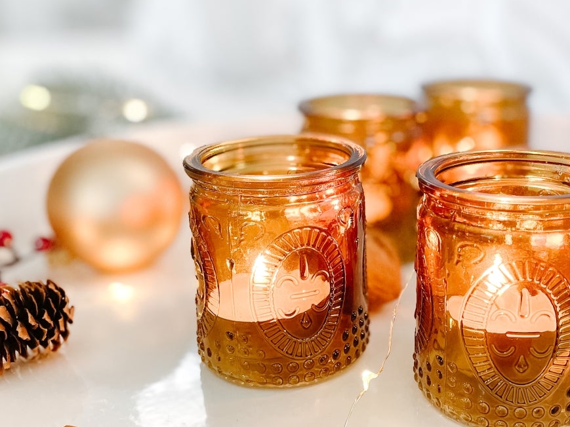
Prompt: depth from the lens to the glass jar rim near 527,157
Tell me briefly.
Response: Its depth is about 42.8 cm.

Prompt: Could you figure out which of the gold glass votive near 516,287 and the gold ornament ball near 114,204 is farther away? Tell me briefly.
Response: Looks like the gold ornament ball.

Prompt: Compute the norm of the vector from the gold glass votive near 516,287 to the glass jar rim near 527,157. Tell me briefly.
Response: Roughly 6.4 cm.

